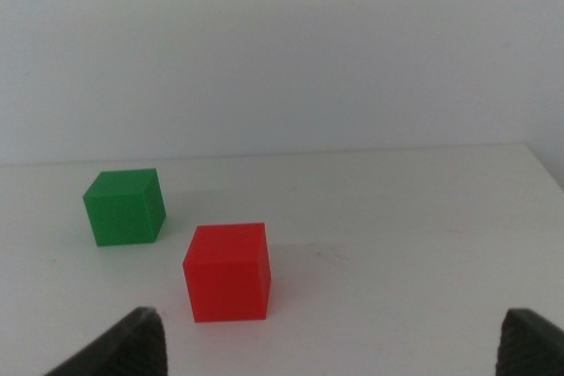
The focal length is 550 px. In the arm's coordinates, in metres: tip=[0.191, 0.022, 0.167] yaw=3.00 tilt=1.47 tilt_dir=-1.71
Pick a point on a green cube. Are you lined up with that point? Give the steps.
Green cube: pixel (126, 206)
Spot straight below the gripper: below the picture
Gap right in the picture: about -0.165 m
Gap up in the picture: about 0.329 m
Picture right, in the arm's axes = (cos(yaw), sin(yaw)) = (cos(3.00), sin(3.00)) = (-0.990, 0.141)
Picture up, in the arm's axes = (-sin(yaw), cos(yaw)) = (-0.141, -0.990)
Move = gap right * picture right + gap up * picture up = -0.165 * (-0.990, 0.141) + 0.329 * (-0.141, -0.990) = (0.117, -0.349) m
New position = tip + move = (0.191, 0.022) + (0.117, -0.349) = (0.308, -0.327) m
Length of the move = sqrt(0.117^2 + (-0.349)^2) = 0.368 m
Lined up (within 0.02 m)? 0.368 >= 0.02, so no
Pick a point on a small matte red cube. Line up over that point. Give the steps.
Small matte red cube: pixel (227, 274)
Spot straight below the gripper: below the picture
Gap right in the picture: about -0.063 m
Gap up in the picture: about 0.217 m
Picture right, in the arm's axes = (cos(yaw), sin(yaw)) = (cos(3.00), sin(3.00)) = (-0.990, 0.141)
Picture up, in the arm's axes = (-sin(yaw), cos(yaw)) = (-0.141, -0.990)
Move = gap right * picture right + gap up * picture up = -0.063 * (-0.990, 0.141) + 0.217 * (-0.141, -0.990) = (0.032, -0.224) m
New position = tip + move = (0.191, 0.022) + (0.032, -0.224) = (0.223, -0.202) m
Length of the move = sqrt(0.032^2 + (-0.224)^2) = 0.226 m
Lined up before the move (within 0.02 m)? 0.226 >= 0.02, so no
